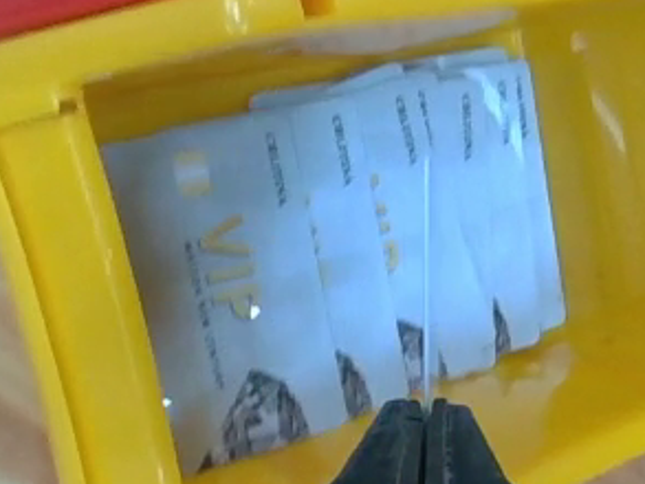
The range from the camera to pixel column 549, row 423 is 9 inches.
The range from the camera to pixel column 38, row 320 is 8 inches.
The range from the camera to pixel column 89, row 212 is 7 inches.
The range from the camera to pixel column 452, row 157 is 11 inches.
